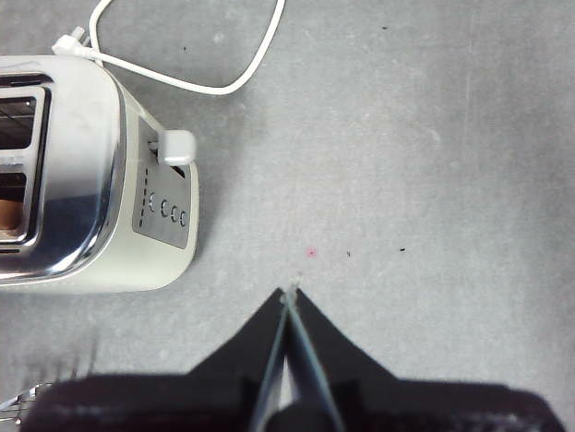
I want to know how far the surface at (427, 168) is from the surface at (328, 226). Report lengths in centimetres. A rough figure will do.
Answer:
12
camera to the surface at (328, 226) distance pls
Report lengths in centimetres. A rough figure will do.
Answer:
42
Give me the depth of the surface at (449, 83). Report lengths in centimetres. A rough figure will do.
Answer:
44
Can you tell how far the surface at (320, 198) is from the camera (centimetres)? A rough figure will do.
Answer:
43
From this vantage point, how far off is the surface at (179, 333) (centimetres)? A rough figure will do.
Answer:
41
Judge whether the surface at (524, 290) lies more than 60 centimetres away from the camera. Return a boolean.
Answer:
false
